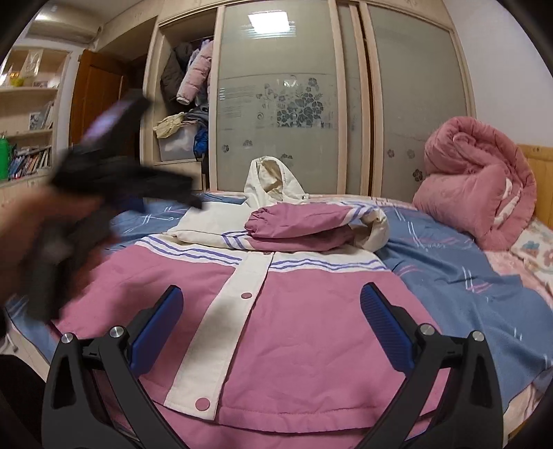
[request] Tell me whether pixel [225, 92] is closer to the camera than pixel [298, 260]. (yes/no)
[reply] no
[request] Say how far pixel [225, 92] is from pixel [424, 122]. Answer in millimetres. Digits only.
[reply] 1265
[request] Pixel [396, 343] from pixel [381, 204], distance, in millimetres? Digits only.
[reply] 1013
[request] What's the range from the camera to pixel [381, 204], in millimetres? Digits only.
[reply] 947
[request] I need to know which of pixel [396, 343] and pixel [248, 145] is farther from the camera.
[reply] pixel [248, 145]
